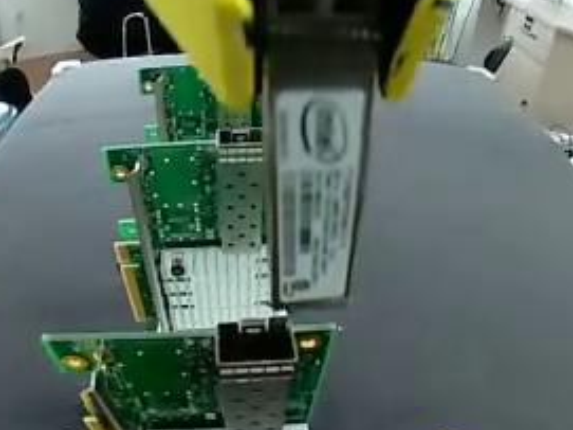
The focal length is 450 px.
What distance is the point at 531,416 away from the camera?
226mm

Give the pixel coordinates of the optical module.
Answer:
[313,153]

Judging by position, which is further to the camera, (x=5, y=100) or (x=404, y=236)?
(x=5, y=100)

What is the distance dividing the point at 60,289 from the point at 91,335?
225 millimetres

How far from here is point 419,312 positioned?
11.27 inches

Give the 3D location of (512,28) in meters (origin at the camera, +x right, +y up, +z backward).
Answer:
(1.049, 0.904, -1.767)

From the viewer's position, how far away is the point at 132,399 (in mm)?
105

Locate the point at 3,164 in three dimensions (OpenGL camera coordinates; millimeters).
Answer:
(-295, 64, -399)

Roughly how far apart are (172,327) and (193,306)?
0.058ft

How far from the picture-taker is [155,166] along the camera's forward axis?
0.151 m

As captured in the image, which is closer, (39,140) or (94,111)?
(39,140)

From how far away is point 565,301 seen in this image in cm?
30.3

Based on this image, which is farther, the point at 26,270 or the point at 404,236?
the point at 404,236

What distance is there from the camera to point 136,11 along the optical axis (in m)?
1.714

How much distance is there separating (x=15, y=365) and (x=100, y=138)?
269 millimetres

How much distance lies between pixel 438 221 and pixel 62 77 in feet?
1.775

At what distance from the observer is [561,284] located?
0.318m

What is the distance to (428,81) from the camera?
2.005ft
